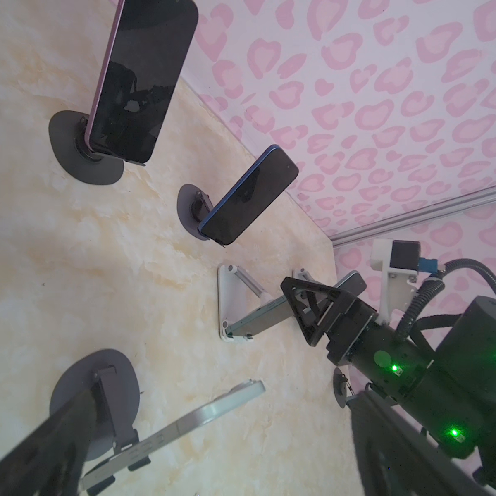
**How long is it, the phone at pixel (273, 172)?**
15 cm

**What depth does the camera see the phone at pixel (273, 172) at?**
36 cm

